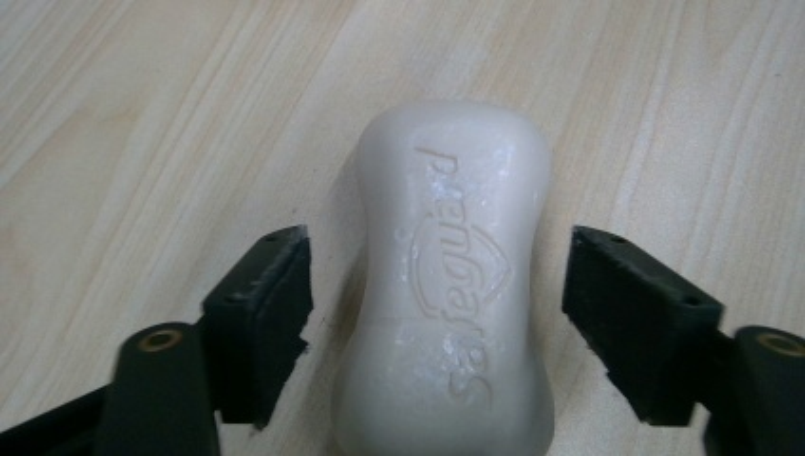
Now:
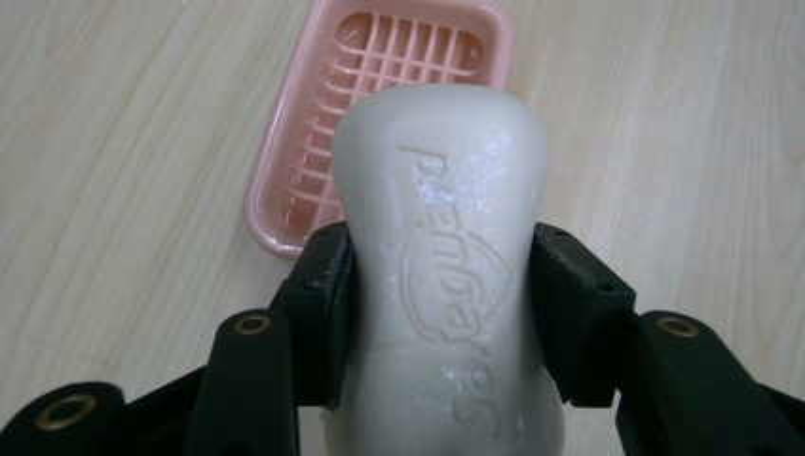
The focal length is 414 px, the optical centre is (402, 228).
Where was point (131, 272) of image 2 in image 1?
out of view
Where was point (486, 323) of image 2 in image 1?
moved
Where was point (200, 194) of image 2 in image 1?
out of view
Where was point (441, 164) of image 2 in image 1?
moved
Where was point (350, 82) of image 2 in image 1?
out of view
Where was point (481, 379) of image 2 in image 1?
moved
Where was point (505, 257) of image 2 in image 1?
moved
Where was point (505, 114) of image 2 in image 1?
moved
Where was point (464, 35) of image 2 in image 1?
out of view
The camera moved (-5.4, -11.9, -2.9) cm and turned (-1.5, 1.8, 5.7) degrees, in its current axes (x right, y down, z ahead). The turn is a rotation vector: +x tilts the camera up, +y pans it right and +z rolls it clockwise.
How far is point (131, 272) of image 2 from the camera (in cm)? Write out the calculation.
Match in image 1: out of view, so can't triangulate
Depth ≈ 17.8 cm
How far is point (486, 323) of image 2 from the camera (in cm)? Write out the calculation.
Match in image 1: it moved, so can't triangulate
Depth ≈ 7.0 cm
